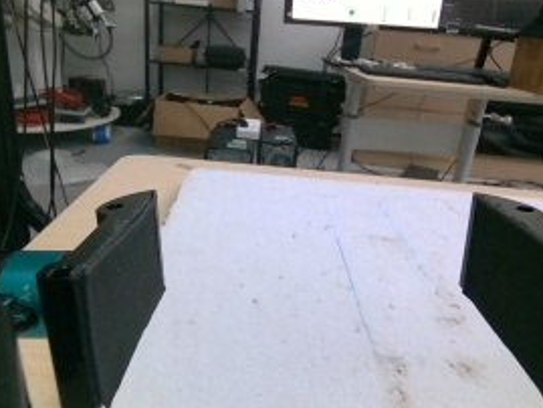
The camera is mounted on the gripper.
I want to know how far pixel (x=219, y=91) is from the camera.

Around 3.31 m.

Which object lies further away from the lens, pixel (x=192, y=130) or pixel (x=229, y=257)?

Pixel (x=192, y=130).

What is the distance between pixel (x=229, y=257) and pixel (x=406, y=211), measured point to point?

Around 0.19 m.

Tell me if pixel (x=406, y=211) is beyond 0.6 m from the camera. Reply YES or NO.

NO.

Checking: how far is pixel (x=192, y=130) from pixel (x=71, y=126)?

Around 0.71 m.

Guess how far pixel (x=31, y=158) is from the lens.

Around 2.44 m.

How far does the camera sit from pixel (x=247, y=110)?

Around 2.76 m.

